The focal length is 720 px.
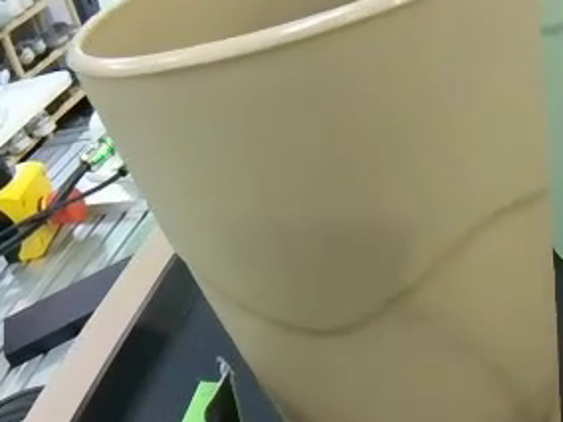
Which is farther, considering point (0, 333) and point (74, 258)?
point (74, 258)

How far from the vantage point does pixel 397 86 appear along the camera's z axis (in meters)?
0.09

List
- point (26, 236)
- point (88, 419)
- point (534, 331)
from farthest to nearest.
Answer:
point (26, 236) > point (88, 419) > point (534, 331)

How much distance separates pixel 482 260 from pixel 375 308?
2.0 centimetres

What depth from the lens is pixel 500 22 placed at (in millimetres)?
99

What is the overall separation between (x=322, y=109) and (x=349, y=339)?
0.04m

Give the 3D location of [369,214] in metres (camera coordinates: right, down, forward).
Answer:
(0.013, 0.001, 0.105)

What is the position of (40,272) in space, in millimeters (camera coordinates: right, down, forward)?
(-251, 63, 721)

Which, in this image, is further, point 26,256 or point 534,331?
point 26,256

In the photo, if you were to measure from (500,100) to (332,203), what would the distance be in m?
0.03

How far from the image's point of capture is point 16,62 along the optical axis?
9.824ft

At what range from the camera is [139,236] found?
2.341 feet

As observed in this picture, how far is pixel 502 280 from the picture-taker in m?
0.12

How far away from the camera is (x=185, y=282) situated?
332 millimetres

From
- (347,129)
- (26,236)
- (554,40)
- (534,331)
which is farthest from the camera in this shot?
(26,236)

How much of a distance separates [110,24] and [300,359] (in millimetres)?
74

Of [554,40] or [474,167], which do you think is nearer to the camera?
[474,167]

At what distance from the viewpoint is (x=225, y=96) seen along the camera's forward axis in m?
0.10

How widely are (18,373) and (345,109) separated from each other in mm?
565

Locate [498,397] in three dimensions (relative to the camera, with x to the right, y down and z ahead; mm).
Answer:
(43, 38, 138)

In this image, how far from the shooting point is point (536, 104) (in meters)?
0.11

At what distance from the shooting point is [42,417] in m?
0.29

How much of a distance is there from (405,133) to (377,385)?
53 mm
